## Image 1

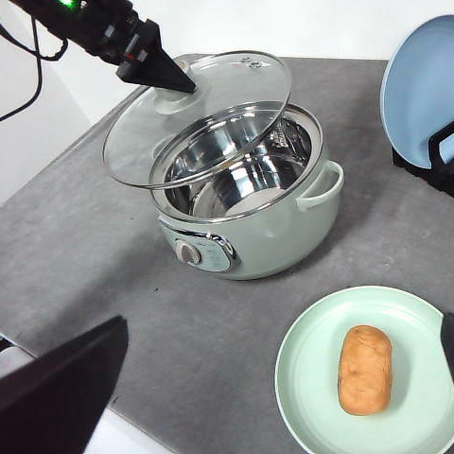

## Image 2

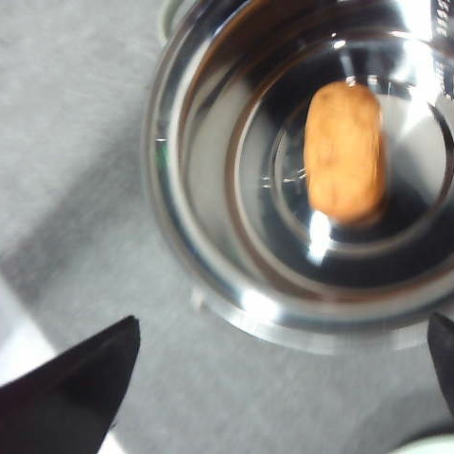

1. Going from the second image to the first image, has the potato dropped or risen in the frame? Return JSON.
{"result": "dropped"}
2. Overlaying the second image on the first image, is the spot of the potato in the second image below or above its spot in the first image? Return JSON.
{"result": "above"}
